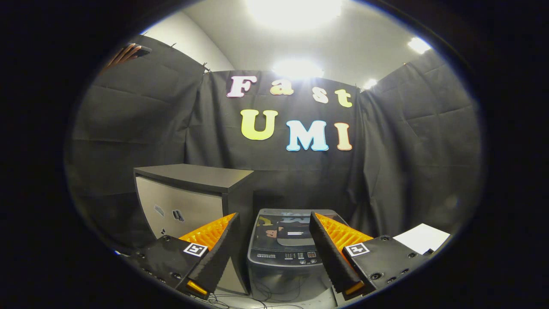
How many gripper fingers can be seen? There are two gripper fingers.
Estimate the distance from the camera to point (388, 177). 84.4 centimeters.
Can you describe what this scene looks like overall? A wide round view shows a space enclosed by dark curtains, with colorful letters hung on the back one and bright lights overhead. A cabinet with a dark top and light front stands on the left, beside a dark boxy appliance in the middle. Two gripper fingers with orange parts reach in from the bottom.
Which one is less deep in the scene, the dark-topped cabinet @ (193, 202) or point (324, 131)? The dark-topped cabinet @ (193, 202).
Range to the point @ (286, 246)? 37.7 centimeters.
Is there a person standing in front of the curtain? No, nobody is standing in front of the curtain.
